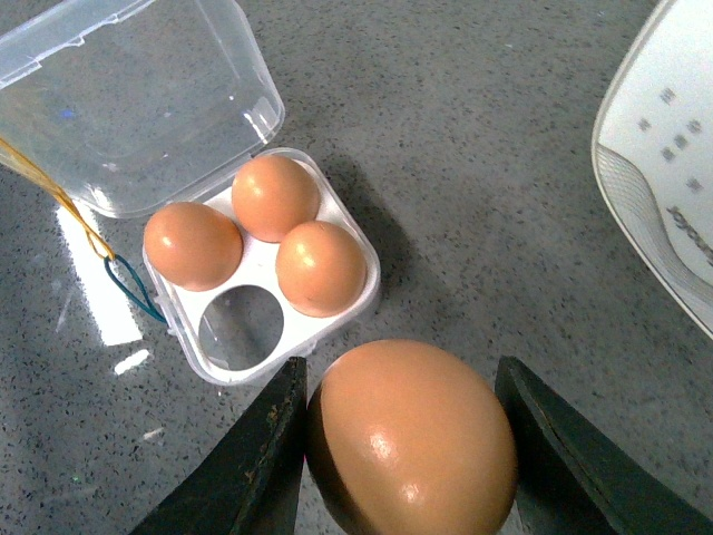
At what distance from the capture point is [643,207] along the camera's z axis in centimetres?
18.6

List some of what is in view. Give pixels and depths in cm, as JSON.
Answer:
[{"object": "egg", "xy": [411, 443], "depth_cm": 7.8}]

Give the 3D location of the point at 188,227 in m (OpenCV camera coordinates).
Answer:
(-0.076, -0.020, 0.201)

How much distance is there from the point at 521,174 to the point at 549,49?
9.2 centimetres

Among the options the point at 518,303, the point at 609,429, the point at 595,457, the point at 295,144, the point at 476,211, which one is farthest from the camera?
the point at 295,144

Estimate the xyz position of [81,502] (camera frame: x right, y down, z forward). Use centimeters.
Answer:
(-14.2, 11.8, 22.6)

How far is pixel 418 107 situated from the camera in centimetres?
27.7

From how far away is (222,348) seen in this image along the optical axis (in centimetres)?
22.5

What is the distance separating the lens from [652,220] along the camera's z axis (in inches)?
7.28

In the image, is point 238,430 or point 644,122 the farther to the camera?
point 644,122

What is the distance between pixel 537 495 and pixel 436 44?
28.8cm

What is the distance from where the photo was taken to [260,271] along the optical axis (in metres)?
0.217

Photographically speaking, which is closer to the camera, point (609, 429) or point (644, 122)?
point (644, 122)

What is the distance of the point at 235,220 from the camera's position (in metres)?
0.226

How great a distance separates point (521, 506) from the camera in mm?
83

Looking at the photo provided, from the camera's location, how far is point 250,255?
0.724 ft

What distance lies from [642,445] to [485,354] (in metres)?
0.077

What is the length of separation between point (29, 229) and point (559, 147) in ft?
1.112
